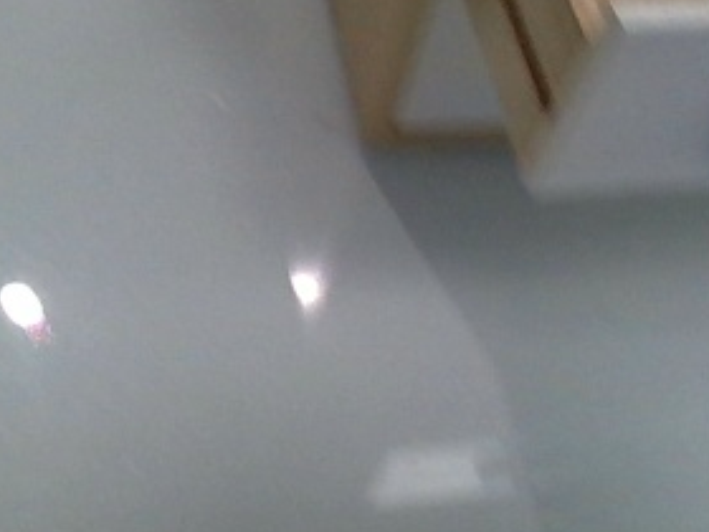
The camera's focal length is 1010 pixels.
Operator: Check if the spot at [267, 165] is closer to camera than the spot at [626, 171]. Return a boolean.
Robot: false
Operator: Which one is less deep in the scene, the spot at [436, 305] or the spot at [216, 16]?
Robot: the spot at [436, 305]
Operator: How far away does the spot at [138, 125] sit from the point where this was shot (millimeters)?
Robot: approx. 490 mm
